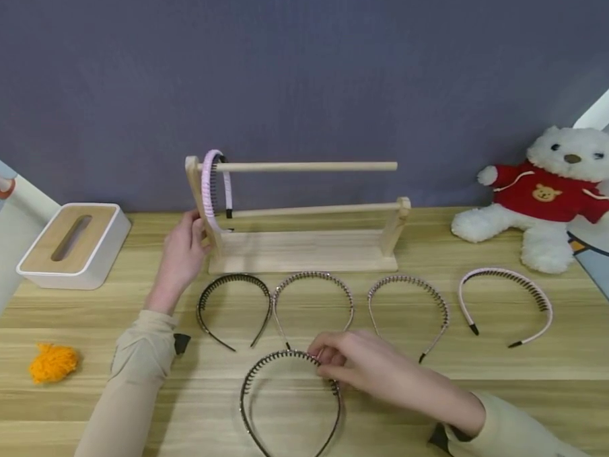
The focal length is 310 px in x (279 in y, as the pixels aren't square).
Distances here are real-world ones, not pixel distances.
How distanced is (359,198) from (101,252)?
49.8 cm

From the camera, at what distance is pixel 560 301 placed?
55.3cm

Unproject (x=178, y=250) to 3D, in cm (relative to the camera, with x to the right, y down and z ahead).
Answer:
(-16.8, 3.2, 40.7)

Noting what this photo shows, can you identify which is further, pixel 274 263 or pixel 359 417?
pixel 274 263

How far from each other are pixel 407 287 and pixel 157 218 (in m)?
0.51

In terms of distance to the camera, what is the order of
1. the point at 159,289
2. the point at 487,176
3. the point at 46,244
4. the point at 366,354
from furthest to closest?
the point at 487,176
the point at 46,244
the point at 159,289
the point at 366,354

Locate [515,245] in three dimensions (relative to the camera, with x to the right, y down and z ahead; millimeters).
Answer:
(388, 35, 622)

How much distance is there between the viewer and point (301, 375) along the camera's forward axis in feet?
1.46

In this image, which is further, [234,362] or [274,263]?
[274,263]

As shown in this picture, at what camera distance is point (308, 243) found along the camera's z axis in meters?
0.60

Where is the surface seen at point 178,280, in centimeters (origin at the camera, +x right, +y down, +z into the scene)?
(-16.3, 7.5, 39.3)

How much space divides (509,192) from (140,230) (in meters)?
0.72

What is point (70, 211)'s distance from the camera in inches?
22.61

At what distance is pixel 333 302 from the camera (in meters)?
0.52

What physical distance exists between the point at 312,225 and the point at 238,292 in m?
0.21

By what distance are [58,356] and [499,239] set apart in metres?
0.77

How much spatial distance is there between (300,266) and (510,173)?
1.402 feet

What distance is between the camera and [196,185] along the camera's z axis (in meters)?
0.39

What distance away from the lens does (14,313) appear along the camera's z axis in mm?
483

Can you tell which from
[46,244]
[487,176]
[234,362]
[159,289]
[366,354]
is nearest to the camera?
[366,354]

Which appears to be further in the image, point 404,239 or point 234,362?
point 404,239

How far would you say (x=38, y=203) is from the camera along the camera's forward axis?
56.3cm

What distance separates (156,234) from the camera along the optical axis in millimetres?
613
